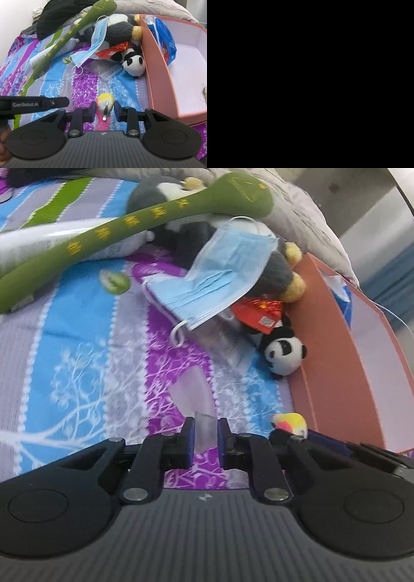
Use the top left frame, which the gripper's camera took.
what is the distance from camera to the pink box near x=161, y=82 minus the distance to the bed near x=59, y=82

-0.154 m

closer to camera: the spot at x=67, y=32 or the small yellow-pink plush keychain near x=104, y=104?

The small yellow-pink plush keychain near x=104, y=104

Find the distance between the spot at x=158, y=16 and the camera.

0.257 m

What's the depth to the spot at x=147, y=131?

0.056 m

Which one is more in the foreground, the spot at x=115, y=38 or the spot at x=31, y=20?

The spot at x=115, y=38

